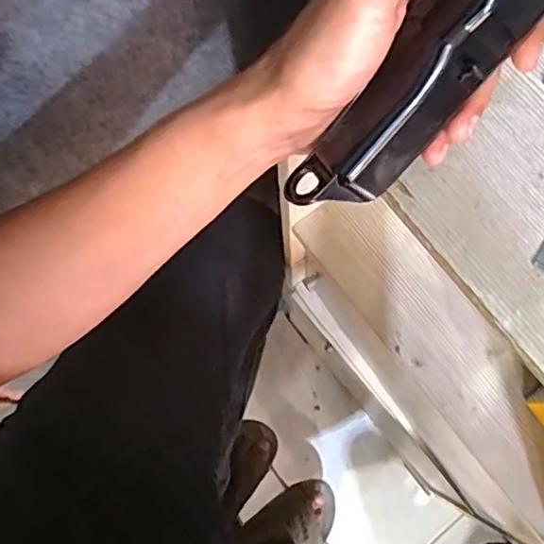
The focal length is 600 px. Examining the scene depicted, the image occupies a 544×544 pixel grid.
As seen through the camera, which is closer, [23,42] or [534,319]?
[534,319]

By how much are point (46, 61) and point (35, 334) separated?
187mm

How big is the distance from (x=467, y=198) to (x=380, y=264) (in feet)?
0.901

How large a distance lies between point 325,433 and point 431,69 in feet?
3.138

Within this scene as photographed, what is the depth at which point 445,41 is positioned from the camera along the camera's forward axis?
232mm

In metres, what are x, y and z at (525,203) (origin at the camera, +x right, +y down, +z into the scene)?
(0.126, -0.034, 0.287)

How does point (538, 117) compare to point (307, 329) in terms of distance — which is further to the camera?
point (307, 329)

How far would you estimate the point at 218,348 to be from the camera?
2.145 ft

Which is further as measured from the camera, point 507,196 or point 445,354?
point 445,354

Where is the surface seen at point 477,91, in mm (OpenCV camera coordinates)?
(90, -79, 250)

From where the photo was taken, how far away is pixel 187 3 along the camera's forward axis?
1.438 feet

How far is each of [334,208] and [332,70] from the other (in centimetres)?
34.2

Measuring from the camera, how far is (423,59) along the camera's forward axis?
24.0cm

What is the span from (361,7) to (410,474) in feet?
3.358

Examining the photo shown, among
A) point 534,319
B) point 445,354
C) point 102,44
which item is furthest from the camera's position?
point 445,354

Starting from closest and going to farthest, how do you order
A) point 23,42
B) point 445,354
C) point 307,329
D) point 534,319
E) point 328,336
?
point 534,319 < point 23,42 < point 445,354 < point 328,336 < point 307,329

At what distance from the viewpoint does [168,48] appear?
0.468m

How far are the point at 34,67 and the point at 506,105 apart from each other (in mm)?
309

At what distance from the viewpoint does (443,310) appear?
21.63 inches

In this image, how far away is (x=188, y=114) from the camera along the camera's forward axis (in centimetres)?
28.0

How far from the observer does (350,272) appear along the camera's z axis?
568 mm

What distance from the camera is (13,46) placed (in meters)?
0.382

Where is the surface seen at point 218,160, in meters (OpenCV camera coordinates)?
(-0.026, -0.054, 0.290)
